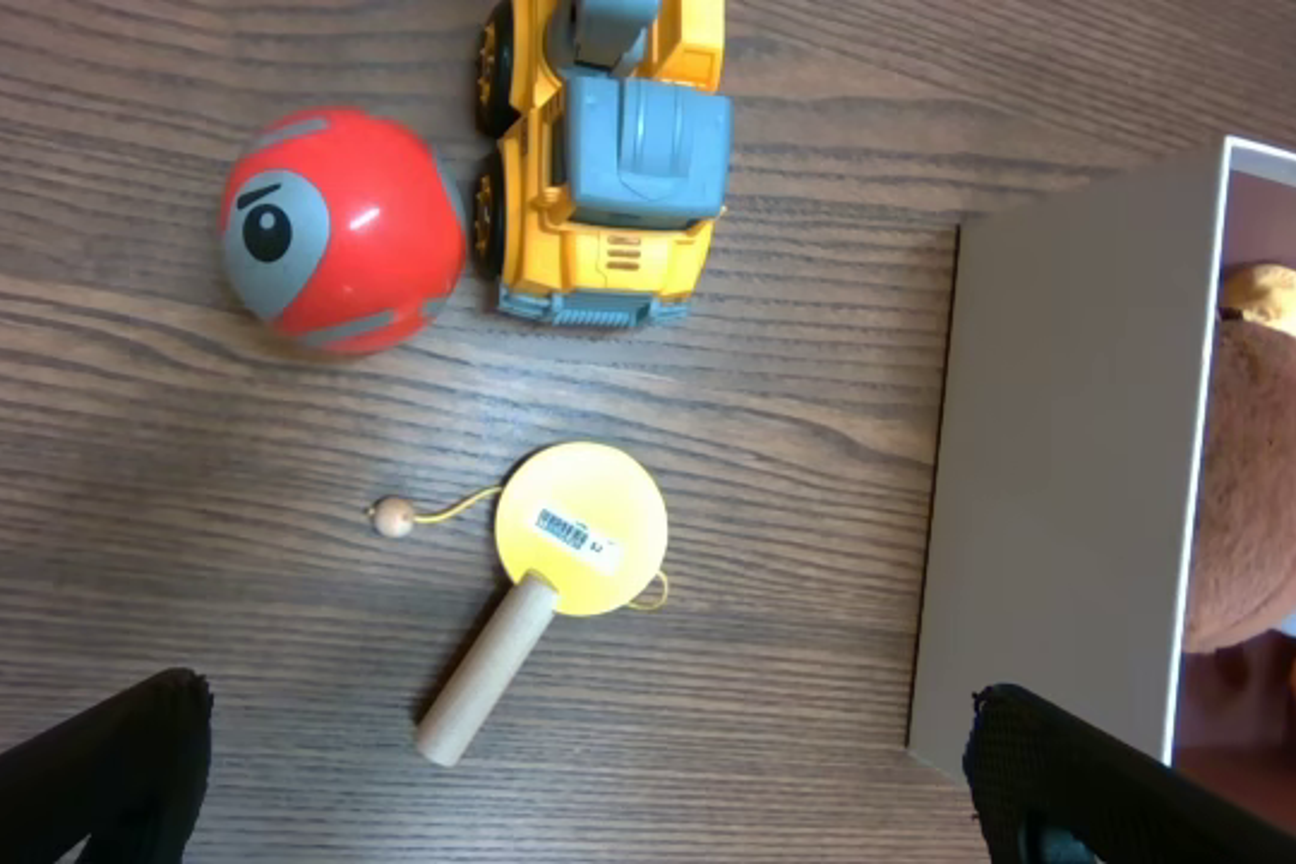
Prompt: Always grabbing the rightmost remaining item in view, which of the brown plush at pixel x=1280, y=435 or the ball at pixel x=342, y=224 gets picked second?
Response: the ball

Prompt: Hit the brown plush from its left side, as seen in the image: would it move toward the picture's middle?
Response: no

Prompt: Is the ball's pixel x-coordinate greater than half the image width?
Response: no

Prompt: Scanning the photo bottom row first and moving up, which gets encountered later, the ball or the brown plush?
Response: the ball

